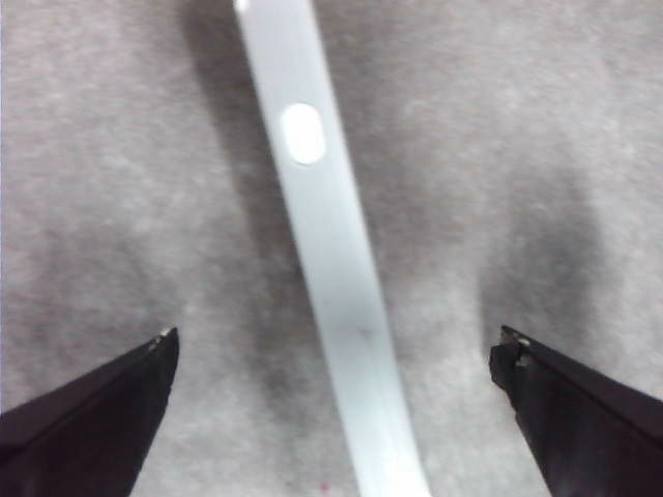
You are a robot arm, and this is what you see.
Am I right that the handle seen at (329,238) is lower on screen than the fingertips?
No.
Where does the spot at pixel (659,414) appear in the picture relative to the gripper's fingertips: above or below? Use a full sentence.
In the picture, the spot at pixel (659,414) is below the gripper's fingertips.
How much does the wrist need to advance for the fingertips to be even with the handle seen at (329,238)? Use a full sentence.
The forward distance from the fingertips along the gripper's axis to the handle seen at (329,238) is 6 mm.
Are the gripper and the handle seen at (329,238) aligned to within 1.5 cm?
No
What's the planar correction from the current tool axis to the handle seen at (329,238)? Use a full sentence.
The sideways and vertical offset from the gripper's axis to the handle seen at (329,238) is 2 mm left and 30 mm up.
